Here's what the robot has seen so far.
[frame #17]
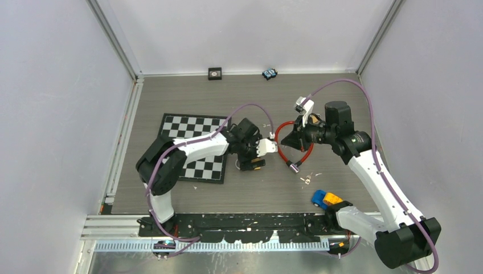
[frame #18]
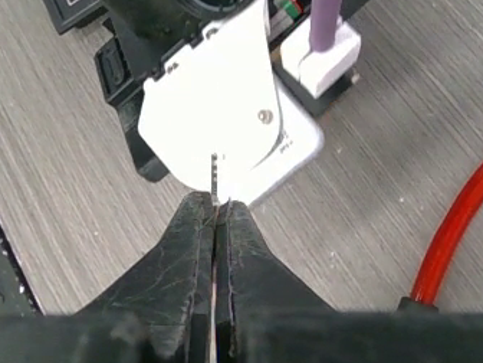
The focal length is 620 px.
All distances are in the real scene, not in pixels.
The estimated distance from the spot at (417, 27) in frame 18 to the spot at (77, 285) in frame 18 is 0.264 m.
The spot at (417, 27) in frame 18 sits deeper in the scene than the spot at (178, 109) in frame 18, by 0.140 m.
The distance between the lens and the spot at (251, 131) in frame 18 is 0.200 m.
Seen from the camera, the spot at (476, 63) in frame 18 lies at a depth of 0.351 m.
